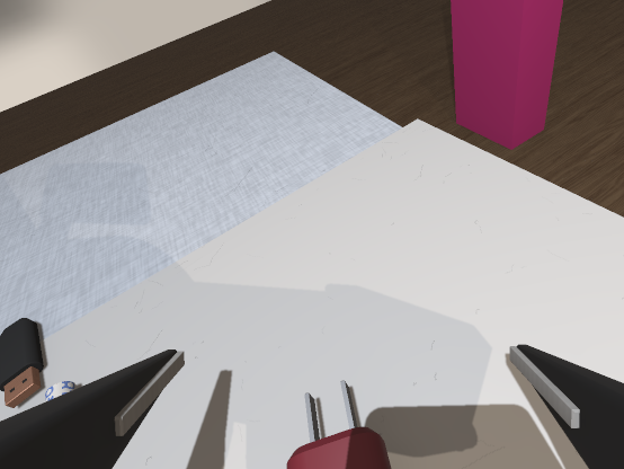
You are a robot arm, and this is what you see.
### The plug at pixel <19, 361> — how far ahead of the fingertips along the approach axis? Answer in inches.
It's 2.0 inches.

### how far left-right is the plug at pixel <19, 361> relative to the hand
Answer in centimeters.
Probably 15.6 centimeters left.

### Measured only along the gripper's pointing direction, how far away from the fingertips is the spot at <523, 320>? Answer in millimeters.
Around 16 millimeters forward.

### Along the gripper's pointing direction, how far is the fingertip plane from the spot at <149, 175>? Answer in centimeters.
About 17.8 centimeters, forward only.

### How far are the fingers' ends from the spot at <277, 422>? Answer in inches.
Roughly 1.6 inches.

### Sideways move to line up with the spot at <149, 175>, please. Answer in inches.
Close to 6.4 inches left.

